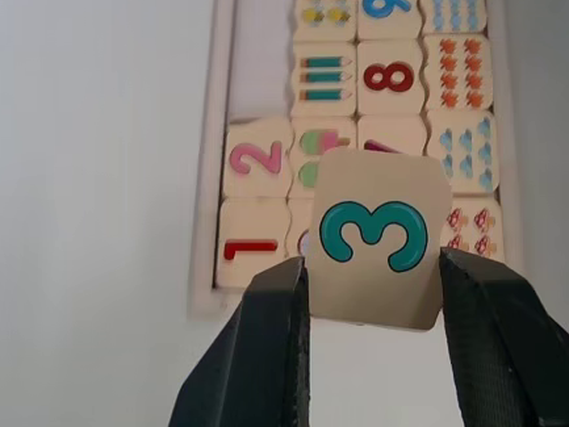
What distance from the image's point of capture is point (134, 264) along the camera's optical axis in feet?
0.69

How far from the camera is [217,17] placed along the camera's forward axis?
237mm

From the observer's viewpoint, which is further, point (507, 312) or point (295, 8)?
point (295, 8)

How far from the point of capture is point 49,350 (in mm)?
207

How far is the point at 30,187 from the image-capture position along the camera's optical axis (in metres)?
0.23

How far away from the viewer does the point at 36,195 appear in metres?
0.23

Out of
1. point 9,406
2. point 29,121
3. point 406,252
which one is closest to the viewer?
point 406,252

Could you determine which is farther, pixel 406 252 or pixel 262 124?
pixel 262 124

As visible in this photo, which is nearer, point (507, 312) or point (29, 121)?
point (507, 312)

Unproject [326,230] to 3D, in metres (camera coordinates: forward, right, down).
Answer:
(0.100, 0.008, 0.003)

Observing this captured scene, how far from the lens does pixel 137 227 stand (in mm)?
215

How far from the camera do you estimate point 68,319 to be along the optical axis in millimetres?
209

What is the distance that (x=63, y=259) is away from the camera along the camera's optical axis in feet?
0.71

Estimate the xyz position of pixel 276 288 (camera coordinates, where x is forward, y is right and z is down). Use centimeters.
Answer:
(8.0, -0.1, 1.2)

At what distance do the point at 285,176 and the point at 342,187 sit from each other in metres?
0.11

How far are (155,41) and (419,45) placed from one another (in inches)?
4.65

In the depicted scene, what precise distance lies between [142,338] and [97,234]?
0.05m

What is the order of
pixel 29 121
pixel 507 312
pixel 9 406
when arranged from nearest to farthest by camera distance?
pixel 507 312, pixel 9 406, pixel 29 121

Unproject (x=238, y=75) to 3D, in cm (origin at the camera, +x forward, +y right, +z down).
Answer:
(22.7, -2.0, -6.0)

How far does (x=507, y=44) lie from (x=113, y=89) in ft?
0.57

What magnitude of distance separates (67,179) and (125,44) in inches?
2.65

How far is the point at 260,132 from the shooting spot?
0.710ft

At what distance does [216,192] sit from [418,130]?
0.282 ft
